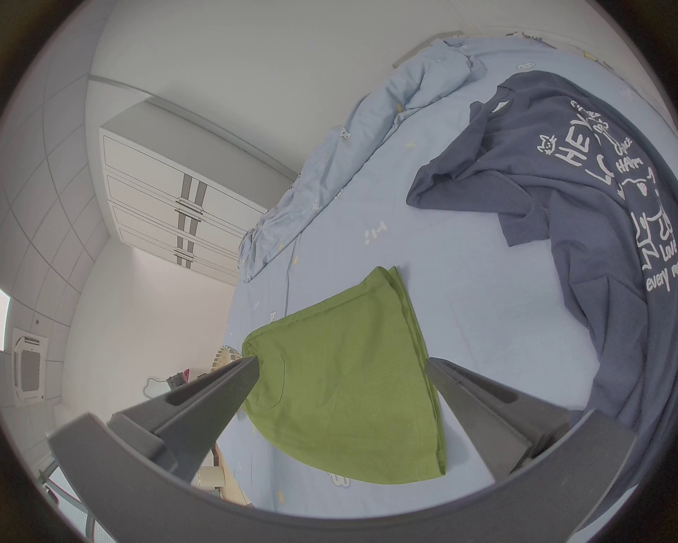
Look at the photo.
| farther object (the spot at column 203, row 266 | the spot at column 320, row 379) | spot at column 203, row 266 |
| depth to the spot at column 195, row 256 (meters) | 1.730 |
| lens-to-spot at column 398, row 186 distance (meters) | 0.322 |
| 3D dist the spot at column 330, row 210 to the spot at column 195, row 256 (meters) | 2.001 |
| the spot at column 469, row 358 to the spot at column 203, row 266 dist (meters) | 2.507 |
